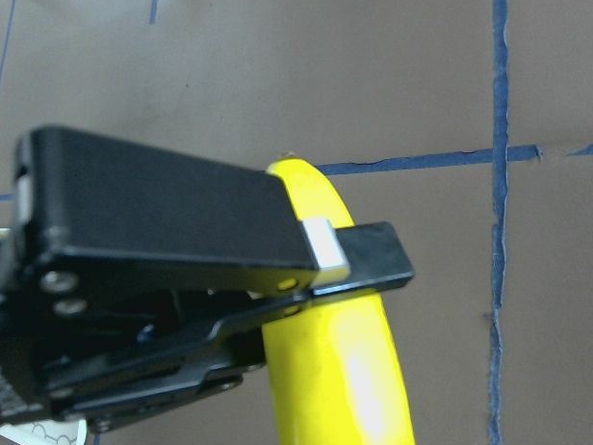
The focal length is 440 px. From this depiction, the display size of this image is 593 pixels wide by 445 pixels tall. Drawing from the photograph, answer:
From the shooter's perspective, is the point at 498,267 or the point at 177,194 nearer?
the point at 177,194

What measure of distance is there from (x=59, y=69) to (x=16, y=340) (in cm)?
68.7

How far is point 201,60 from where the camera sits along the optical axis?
48.9 cm

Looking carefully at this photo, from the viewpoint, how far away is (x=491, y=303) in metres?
0.292

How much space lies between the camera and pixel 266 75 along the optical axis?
0.433m

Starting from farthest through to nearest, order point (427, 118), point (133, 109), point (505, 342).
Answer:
point (133, 109) → point (427, 118) → point (505, 342)

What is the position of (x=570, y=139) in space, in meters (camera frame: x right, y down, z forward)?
(0.175, -0.053, 0.282)

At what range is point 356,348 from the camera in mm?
119

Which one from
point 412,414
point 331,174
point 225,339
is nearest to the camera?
point 225,339

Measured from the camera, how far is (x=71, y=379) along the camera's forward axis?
0.103 meters

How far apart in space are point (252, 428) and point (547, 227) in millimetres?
277

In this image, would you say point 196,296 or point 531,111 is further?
point 531,111

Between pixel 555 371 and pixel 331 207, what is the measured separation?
0.709 feet

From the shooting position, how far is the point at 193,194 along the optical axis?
9.2cm

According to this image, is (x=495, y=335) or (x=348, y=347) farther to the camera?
(x=495, y=335)

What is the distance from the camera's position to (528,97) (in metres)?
0.300

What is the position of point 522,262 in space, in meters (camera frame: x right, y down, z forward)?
(0.146, 0.026, 0.286)

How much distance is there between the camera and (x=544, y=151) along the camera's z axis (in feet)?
0.950

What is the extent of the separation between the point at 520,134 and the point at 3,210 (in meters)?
0.715

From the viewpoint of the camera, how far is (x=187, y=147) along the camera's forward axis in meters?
0.479

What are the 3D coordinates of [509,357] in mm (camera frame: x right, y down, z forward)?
(136, 86, 281)

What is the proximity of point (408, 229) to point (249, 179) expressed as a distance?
246mm

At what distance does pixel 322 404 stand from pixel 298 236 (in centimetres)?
4.5
